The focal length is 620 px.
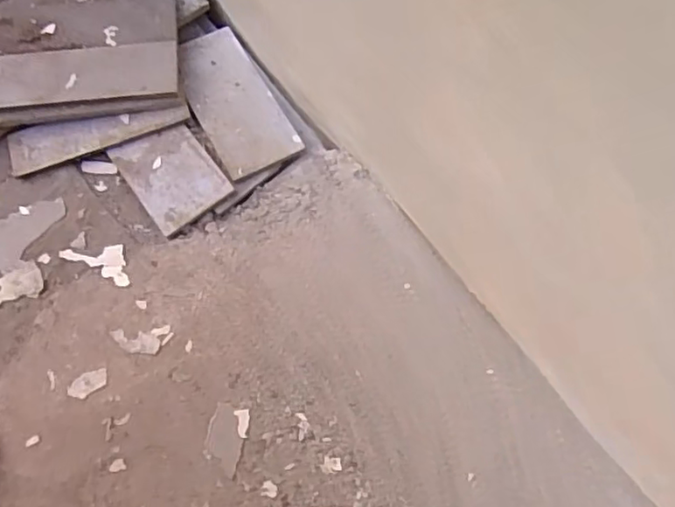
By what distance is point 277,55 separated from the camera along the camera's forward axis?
0.710m

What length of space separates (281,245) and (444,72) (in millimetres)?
243

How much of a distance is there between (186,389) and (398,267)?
0.761ft

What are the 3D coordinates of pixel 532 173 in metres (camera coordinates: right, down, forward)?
(0.147, -0.060, 0.466)

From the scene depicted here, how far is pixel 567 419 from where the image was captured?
1.855 ft

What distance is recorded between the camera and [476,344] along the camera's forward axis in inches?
23.12

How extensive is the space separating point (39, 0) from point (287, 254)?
45.0 cm

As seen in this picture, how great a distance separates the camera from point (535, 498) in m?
0.539

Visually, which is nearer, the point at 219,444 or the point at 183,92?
the point at 219,444

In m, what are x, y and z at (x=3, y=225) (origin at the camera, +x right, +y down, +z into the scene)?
(-0.355, -0.030, 0.655)

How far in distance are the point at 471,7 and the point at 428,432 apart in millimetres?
357

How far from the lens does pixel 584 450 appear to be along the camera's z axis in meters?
0.556

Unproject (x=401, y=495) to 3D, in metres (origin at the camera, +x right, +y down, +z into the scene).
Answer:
(0.056, 0.210, 0.537)

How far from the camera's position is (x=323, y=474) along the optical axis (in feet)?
1.776

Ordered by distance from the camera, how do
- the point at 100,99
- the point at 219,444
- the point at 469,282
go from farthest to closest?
the point at 100,99, the point at 469,282, the point at 219,444

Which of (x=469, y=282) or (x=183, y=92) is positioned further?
(x=183, y=92)

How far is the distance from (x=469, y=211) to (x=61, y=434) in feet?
1.351

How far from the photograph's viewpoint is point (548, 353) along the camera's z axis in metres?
0.565

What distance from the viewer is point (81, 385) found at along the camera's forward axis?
0.564 m

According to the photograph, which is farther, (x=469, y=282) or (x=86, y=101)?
(x=86, y=101)

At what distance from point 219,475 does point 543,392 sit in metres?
0.304

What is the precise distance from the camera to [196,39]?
2.406 feet

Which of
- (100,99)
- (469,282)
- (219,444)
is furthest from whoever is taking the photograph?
(100,99)
